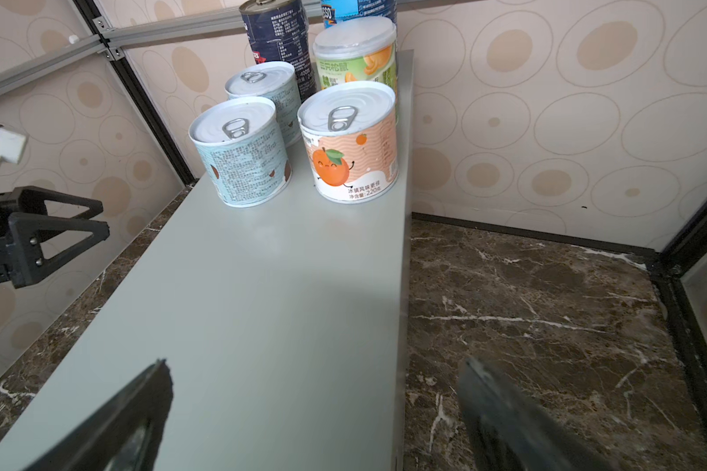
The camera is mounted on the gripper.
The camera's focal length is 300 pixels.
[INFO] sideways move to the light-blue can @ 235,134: 6.1 centimetres left
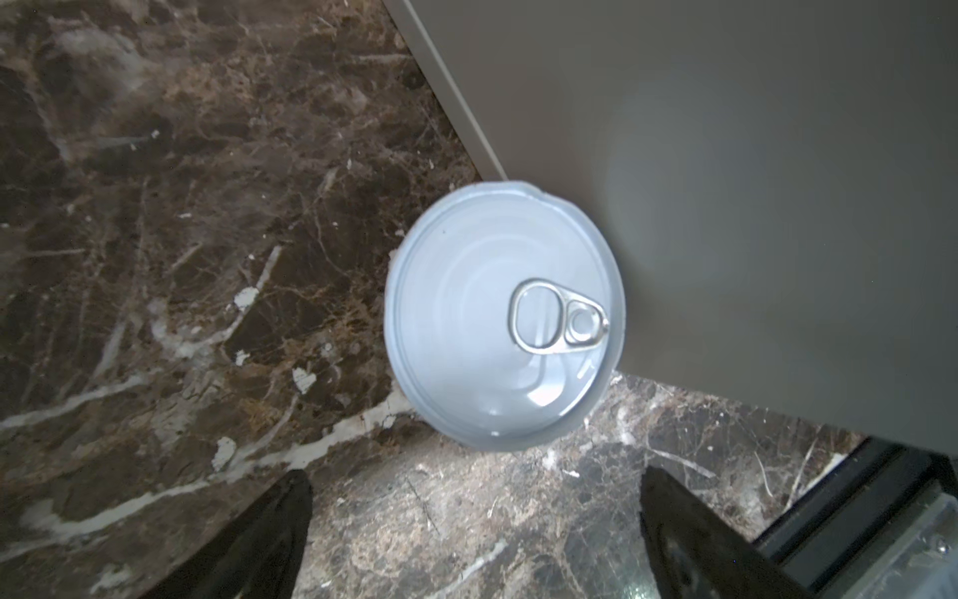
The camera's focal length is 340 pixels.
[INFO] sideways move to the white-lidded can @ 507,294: 1.1 centimetres right
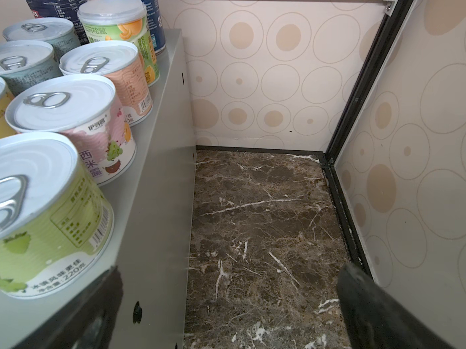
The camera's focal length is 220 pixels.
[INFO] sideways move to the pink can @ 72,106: 11.8 centimetres left
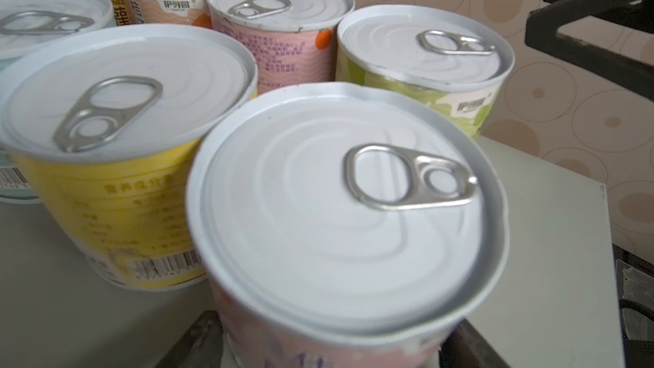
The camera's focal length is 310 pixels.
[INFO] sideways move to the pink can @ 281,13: 2.2 centimetres left
